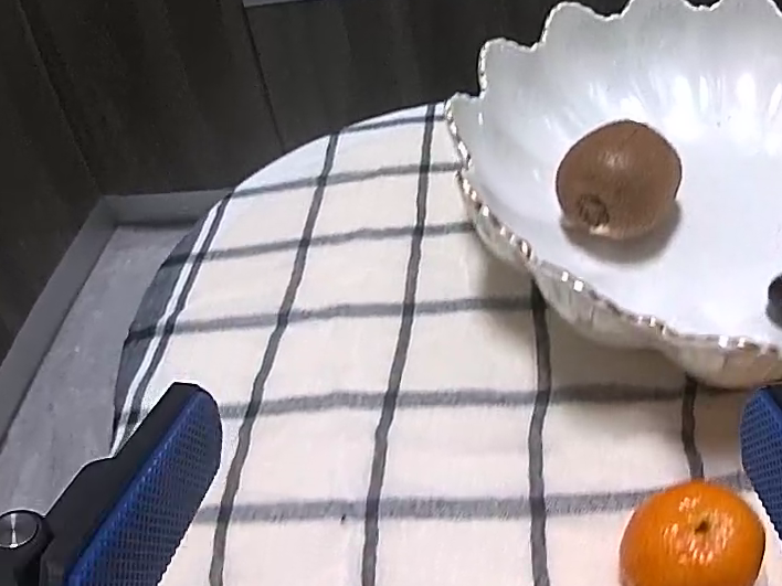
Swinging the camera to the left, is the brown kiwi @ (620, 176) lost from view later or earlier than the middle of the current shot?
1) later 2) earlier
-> 2
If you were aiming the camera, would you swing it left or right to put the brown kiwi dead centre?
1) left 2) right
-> 2
